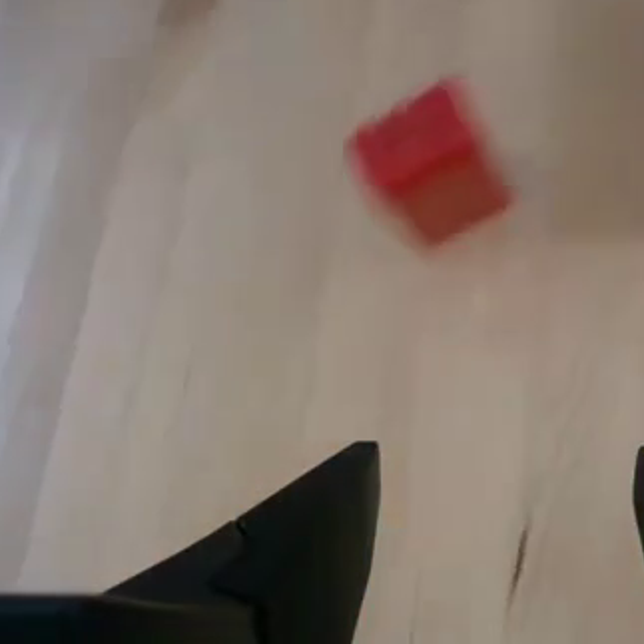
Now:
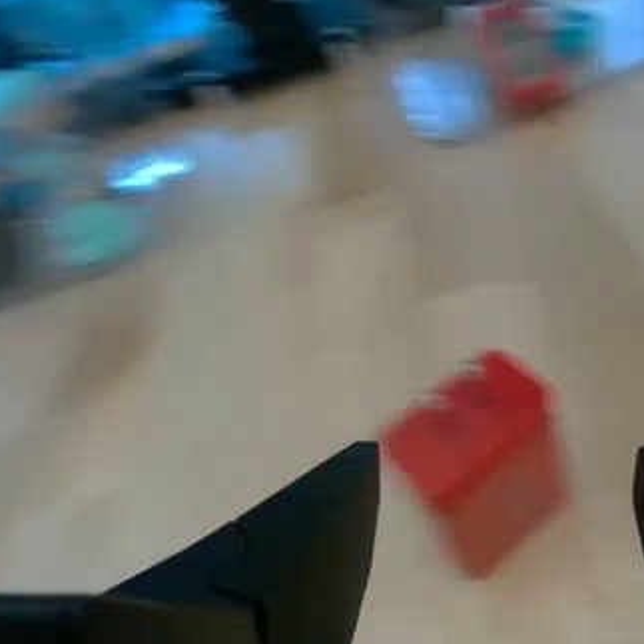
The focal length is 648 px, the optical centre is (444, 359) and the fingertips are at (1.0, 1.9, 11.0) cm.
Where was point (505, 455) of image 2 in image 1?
[446, 165]
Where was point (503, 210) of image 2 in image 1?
out of view
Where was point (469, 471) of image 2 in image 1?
[417, 171]
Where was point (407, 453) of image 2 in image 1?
[368, 150]
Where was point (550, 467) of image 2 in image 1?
[485, 181]
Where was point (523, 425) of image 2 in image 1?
[459, 145]
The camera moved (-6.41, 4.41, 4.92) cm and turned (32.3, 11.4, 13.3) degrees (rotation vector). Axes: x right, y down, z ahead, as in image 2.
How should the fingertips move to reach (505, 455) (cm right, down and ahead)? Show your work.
Match in image 1: (446, 165)
Lens distortion: small
Without the rotation = (446, 165) rotated by (-32.3, -11.4, -13.3) degrees = (311, 559)
Parallax in x = 311 - 505 = -194 px
Pixels from centre = 311 - 444 = -133 px
Depth = (focal length * move right - pixels from centre * move ahead) / parallax = (648 * (-6.41) - (-133) * 4.92) / (-194) = (-4153.68 - (-654.36)) / (-194) = -3499.32 / (-194) = 18.0 cm
Right of the camera = (x - centre x) * depth / focal length = (505 - 444) * 18.0 / 648 = 1.7 cm
Down from the camera = (y - centre y) * depth / focal length = (455 - 359) * 18.0 / 648 = 2.7 cm
From the fingertips = (right, down, depth) - fingertips = (1.7, 2.7, 18.0) - (1.0, 1.9, 11.0) = (0.7, 0.8, 7.0) cm
Between the fingers? no
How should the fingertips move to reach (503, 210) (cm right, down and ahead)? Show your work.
Match in image 1: out of view, so can't triangulate
Depth: about 32.8 cm
Right of the camera = (x - centre x) * depth / focal length = (503 - 444) * 32.8 / 648 = 3.0 cm
Down from the camera = (y - centre y) * depth / focal length = (210 - 359) * 32.8 / 648 = -7.5 cm
From the fingertips = (right, down, depth) - fingertips = (3.0, -7.5, 32.8) - (1.0, 1.9, 11.0) = (2.0, -9.4, 21.8) cm
Between the fingers? no
